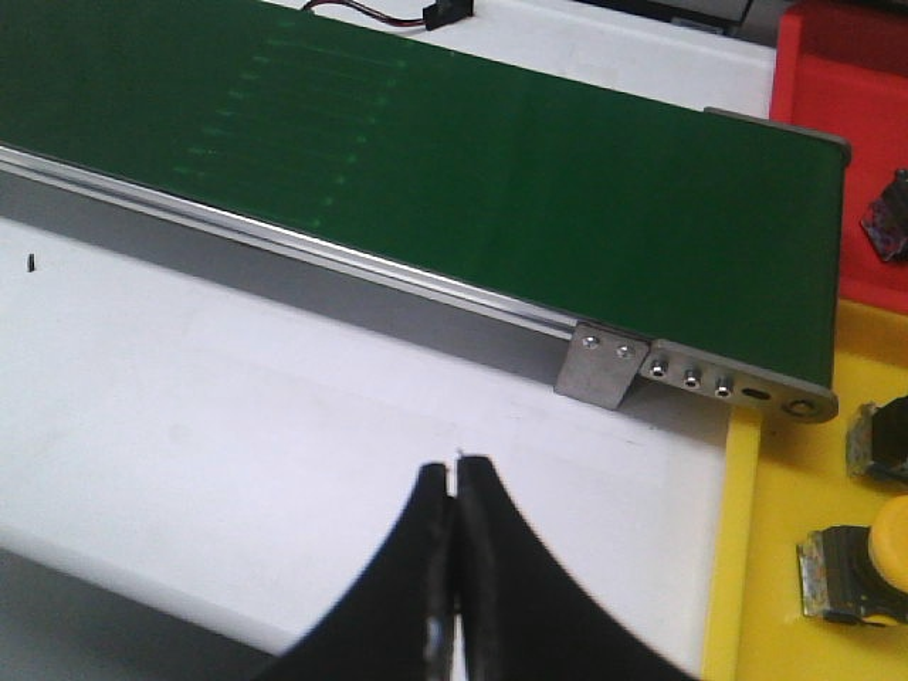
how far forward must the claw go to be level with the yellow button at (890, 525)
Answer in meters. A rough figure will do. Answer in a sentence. Looking down the gripper's axis, the fingertips are behind the yellow button at (890, 525) by 0.12 meters.
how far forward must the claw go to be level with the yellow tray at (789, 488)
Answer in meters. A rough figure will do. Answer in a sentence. Looking down the gripper's axis, the fingertips are behind the yellow tray at (789, 488) by 0.20 meters.
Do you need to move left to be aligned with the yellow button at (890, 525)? No.
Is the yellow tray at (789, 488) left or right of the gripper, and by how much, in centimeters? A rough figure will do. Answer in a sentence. The lateral offset of the yellow tray at (789, 488) from the gripper fingertips is 16 centimeters right.
